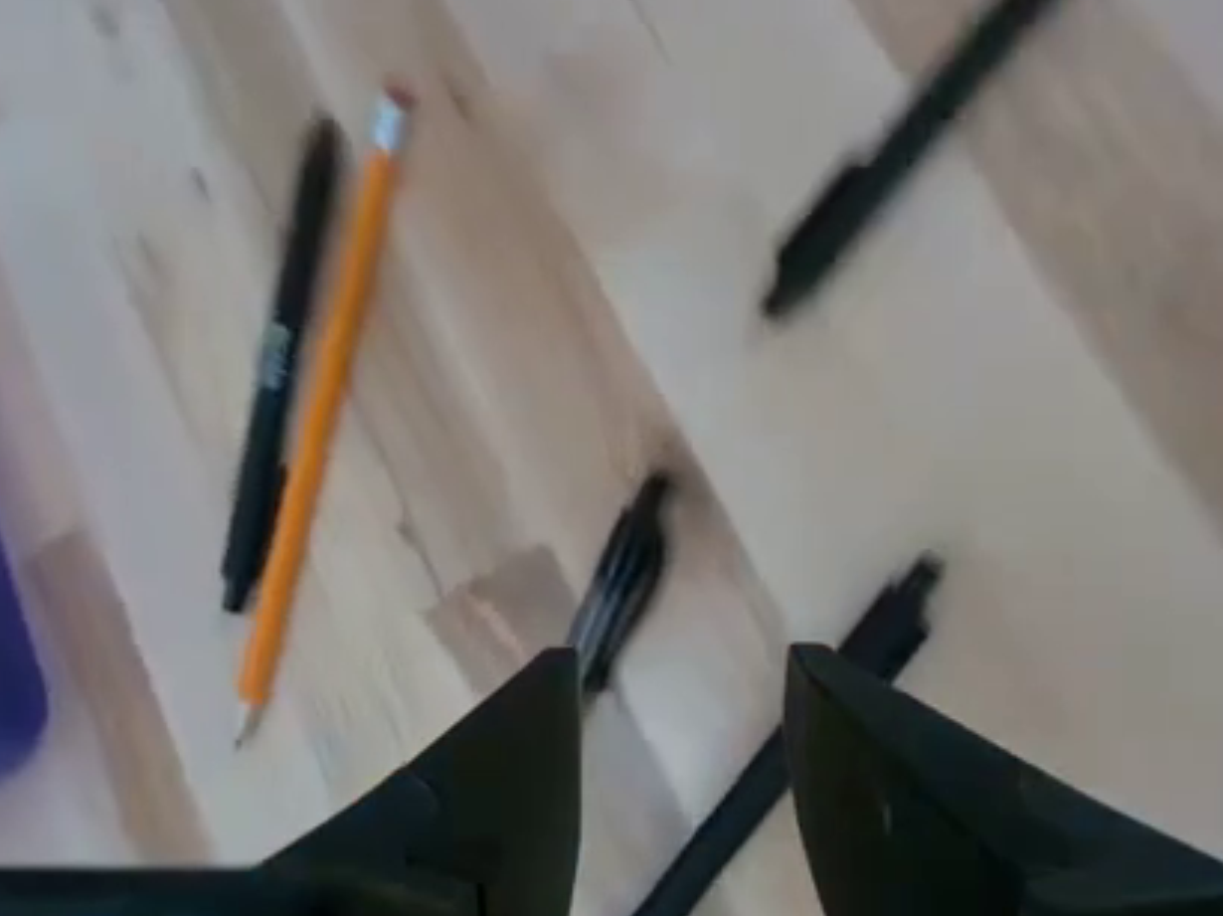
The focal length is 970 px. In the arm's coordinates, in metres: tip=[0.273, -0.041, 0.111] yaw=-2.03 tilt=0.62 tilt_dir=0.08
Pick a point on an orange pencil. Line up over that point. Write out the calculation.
Orange pencil: pixel (395, 108)
Spot straight below the gripper: (833, 692)
Offset right in the image ≈ -0.111 m
Offset up in the image ≈ 0.164 m
Image right, in the arm's axes = (cos(yaw), sin(yaw)) = (cos(-2.03), sin(-2.03)) = (-0.443, -0.896)
Image up, in the arm's axes = (-sin(yaw), cos(yaw)) = (0.896, -0.443)
Move = offset right · image right + offset up · image up = -0.111 · (-0.443, -0.896) + 0.164 · (0.896, -0.443) = (0.196, 0.027) m
Goal = tip + move = (0.273, -0.041) + (0.196, 0.027) = (0.469, -0.014) m
Length of the move = √(0.196² + 0.027²) = 0.198 m
Lined up before the move (within 0.02 m)? 0.198 ≥ 0.02, so no
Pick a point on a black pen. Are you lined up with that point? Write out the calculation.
Black pen: pixel (261, 463)
Spot straight below the gripper: (833, 692)
Offset right in the image ≈ -0.153 m
Offset up in the image ≈ 0.065 m
Image right, in the arm's axes = (cos(yaw), sin(yaw)) = (cos(-2.03), sin(-2.03)) = (-0.443, -0.896)
Image up, in the arm's axes = (-sin(yaw), cos(yaw)) = (0.896, -0.443)
Move = offset right · image right + offset up · image up = -0.153 · (-0.443, -0.896) + 0.065 · (0.896, -0.443) = (0.126, 0.108) m
Goal = tip + move = (0.273, -0.041) + (0.126, 0.108) = (0.399, 0.067) m
Length of the move = √(0.126² + 0.108²) = 0.166 m
Lined up (within 0.02 m)? 0.166 ≥ 0.02, so no
